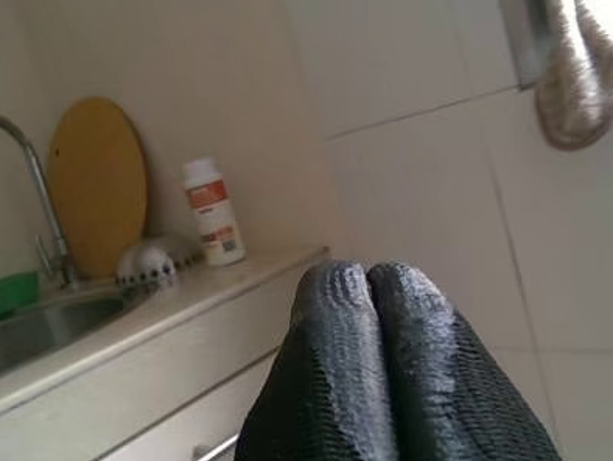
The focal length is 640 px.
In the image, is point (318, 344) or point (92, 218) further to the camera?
point (92, 218)

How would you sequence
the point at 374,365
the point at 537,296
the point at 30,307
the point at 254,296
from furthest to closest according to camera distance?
1. the point at 30,307
2. the point at 254,296
3. the point at 537,296
4. the point at 374,365

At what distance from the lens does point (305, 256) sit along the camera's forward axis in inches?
27.28

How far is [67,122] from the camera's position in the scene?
972 millimetres

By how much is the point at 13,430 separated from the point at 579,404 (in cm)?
45.7

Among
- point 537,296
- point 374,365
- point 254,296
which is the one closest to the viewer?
point 374,365

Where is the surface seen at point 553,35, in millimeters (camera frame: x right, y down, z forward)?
(178, -141, 445)

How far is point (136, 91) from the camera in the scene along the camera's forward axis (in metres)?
0.872

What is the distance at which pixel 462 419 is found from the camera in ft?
0.203

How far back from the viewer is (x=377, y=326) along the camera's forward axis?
0.243 feet

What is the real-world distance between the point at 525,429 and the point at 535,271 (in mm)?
510

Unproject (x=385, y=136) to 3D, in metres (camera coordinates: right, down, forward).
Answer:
(0.077, -0.092, 0.618)

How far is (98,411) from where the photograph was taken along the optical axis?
0.501m

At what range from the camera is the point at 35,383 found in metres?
0.476

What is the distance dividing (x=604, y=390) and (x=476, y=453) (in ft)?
1.763

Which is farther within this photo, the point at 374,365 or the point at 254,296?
the point at 254,296

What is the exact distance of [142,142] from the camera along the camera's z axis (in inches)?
35.09

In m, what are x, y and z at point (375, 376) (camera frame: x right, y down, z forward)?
(0.007, 0.015, 0.066)

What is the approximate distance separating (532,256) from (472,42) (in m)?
0.189

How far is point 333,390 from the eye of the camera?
0.210 ft

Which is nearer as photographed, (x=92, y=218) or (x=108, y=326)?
(x=108, y=326)

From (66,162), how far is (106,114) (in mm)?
120
